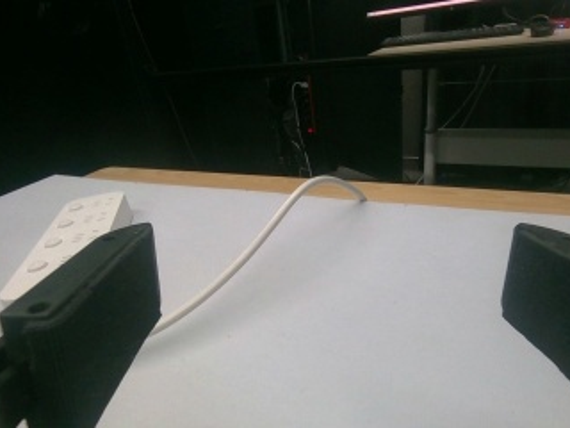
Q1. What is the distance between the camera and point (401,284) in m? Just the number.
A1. 0.29

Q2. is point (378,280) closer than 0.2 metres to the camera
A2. no

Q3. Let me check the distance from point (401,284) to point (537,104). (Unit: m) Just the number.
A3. 1.92

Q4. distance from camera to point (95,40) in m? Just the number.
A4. 1.36

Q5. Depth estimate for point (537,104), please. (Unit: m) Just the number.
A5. 1.78

